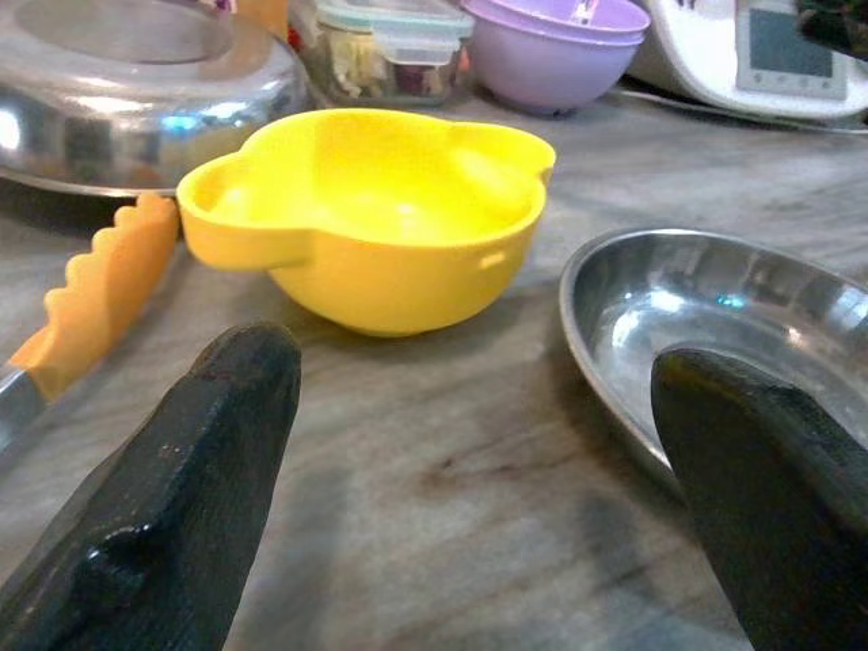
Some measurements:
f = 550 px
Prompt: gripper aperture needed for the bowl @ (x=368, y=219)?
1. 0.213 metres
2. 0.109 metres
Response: 2

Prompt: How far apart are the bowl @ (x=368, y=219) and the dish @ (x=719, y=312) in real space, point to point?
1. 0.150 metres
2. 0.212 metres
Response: 1

